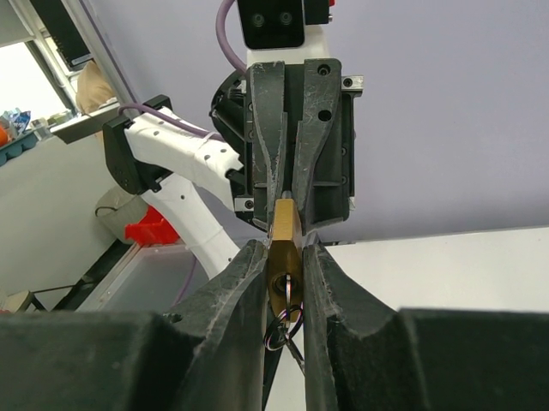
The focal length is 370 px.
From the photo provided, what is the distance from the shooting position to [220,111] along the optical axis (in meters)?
0.323

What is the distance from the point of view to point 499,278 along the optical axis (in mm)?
597

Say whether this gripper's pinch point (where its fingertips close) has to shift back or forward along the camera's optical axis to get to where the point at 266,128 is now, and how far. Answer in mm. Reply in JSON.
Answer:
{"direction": "forward", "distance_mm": 63}

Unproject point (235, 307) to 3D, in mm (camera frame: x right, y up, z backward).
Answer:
(-8, -22, -78)

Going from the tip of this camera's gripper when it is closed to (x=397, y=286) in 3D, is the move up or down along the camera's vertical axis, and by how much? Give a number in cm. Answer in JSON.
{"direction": "down", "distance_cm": 13.0}

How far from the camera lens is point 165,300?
85.6cm

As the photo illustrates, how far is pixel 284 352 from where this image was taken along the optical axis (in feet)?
2.054

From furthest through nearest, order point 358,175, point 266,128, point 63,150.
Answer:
point 63,150 → point 358,175 → point 266,128

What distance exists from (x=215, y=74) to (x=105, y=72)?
0.230 m

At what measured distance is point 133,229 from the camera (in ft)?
3.538

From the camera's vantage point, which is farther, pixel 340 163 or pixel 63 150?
pixel 63 150

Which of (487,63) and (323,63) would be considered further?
(487,63)

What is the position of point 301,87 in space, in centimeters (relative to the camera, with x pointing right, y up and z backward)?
(1.7, 7.2, -22.5)

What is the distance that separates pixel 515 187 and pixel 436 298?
0.274 meters

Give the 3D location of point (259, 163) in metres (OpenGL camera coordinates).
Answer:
(-0.009, 0.026, -0.228)

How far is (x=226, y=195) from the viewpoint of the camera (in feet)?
1.298

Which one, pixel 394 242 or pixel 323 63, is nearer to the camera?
pixel 323 63

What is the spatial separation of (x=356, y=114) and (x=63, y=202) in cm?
232.8

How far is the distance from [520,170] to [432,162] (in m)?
0.155

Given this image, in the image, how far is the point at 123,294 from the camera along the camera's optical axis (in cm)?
93.9

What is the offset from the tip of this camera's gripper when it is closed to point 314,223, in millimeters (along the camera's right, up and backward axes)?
(18, 7, -61)

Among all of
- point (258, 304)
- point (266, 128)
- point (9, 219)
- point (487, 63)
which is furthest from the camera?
point (9, 219)

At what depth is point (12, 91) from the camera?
2.537 meters

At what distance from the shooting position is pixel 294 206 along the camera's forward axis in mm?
154

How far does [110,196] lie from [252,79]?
2.724 meters

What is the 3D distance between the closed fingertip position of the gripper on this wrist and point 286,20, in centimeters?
16.3

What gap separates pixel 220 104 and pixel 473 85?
1.584 feet
